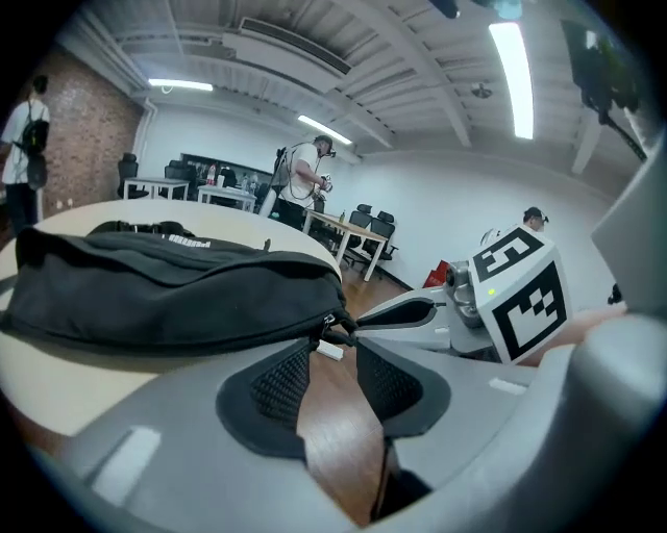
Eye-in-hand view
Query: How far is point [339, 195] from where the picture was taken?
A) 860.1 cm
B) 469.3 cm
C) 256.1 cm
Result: B)
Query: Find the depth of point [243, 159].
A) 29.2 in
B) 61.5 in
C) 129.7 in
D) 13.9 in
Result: C)
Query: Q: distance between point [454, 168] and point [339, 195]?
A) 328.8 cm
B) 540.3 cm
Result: A)
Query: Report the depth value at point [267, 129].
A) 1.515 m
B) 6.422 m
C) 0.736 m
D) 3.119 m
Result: D)
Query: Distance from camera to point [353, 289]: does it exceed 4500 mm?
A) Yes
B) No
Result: B)
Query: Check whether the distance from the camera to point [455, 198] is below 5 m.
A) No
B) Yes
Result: B)
